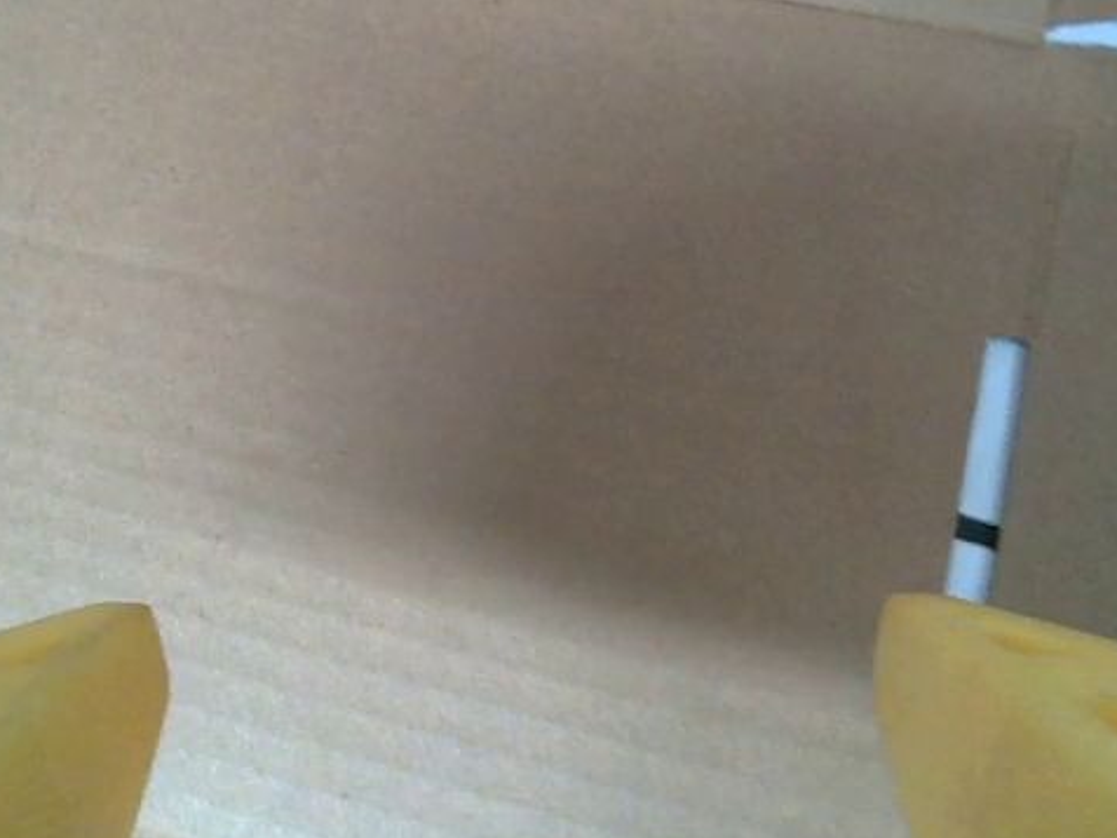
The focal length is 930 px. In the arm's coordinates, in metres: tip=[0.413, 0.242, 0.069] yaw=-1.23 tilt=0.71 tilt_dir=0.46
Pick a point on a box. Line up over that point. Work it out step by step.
Box: at (411, 210)
Where the gripper would land: (552, 607)
Offset right in the image ~ -0.021 m
Offset up in the image ~ 0.066 m
Image right, in the arm's axes = (cos(yaw), sin(yaw)) = (cos(-1.23), sin(-1.23)) = (0.334, -0.942)
Image up, in the arm's axes = (-sin(yaw), cos(yaw)) = (0.942, 0.334)
Move = offset right * image right + offset up * image up = -0.021 * (0.334, -0.942) + 0.066 * (0.942, 0.334) = (0.055, 0.042) m
Goal = tip + move = (0.413, 0.242) + (0.055, 0.042) = (0.468, 0.284) m
Length of the move = sqrt(0.055**2 + 0.042**2) = 0.069 m
Lined up to begin with (within 0.02 m)? 0.069 >= 0.02, so no
